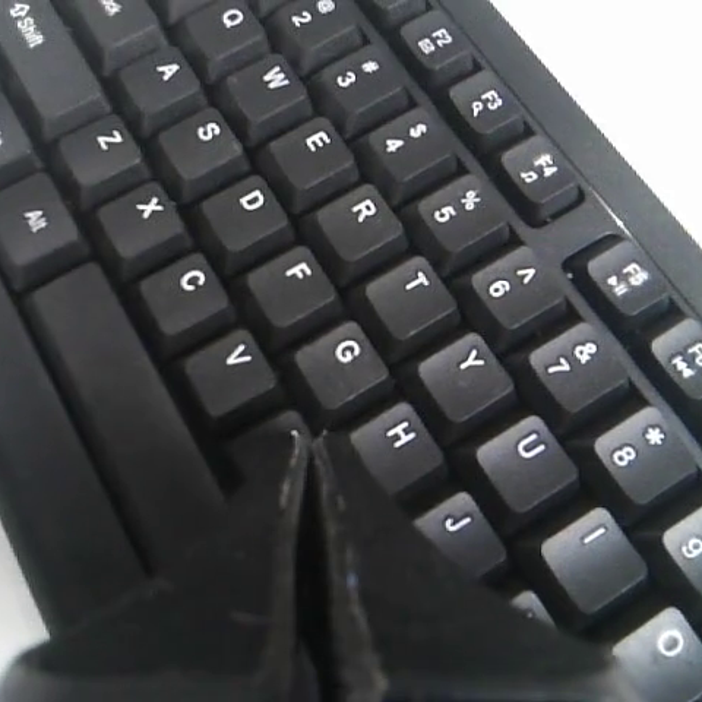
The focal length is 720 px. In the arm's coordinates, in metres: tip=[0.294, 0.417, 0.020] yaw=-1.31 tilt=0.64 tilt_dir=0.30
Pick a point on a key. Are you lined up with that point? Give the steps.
Key: at (34, 47)
Going straight down, the gripper lands at: (307, 524)
Gap right in the picture ≈ -0.063 m
Gap up in the picture ≈ 0.103 m
Picture right, in the arm's axes = (cos(yaw), sin(yaw)) = (cos(-1.31), sin(-1.31)) = (0.258, -0.966)
Picture up, in the arm's axes = (-sin(yaw), cos(yaw)) = (0.966, 0.258)
Move = gap right × picture right + gap up × picture up = -0.063 × (0.258, -0.966) + 0.103 × (0.966, 0.258) = (0.083, 0.087) m
New position = tip + move = (0.294, 0.417) + (0.083, 0.087) = (0.377, 0.504) m
Length of the move = √(0.083² + 0.087²) = 0.120 m
Lined up (within 0.02 m)? 0.120 ≥ 0.02, so no
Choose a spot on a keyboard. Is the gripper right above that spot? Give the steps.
Keyboard: at (201, 230)
Going straight down, the gripper lands at: (307, 524)
Gap right in the picture ≈ -0.024 m
Gap up in the picture ≈ 0.059 m
Picture right, in the arm's axes = (cos(yaw), sin(yaw)) = (cos(-1.31), sin(-1.31)) = (0.258, -0.966)
Picture up, in the arm's axes = (-sin(yaw), cos(yaw)) = (0.966, 0.258)
Move = gap right × picture right + gap up × picture up = -0.024 × (0.258, -0.966) + 0.059 × (0.966, 0.258) = (0.051, 0.038) m
New position = tip + move = (0.294, 0.417) + (0.051, 0.038) = (0.345, 0.455) m
Length of the move = √(0.051² + 0.038²) = 0.064 m
Lined up (within 0.02 m)? 0.064 ≥ 0.02, so no
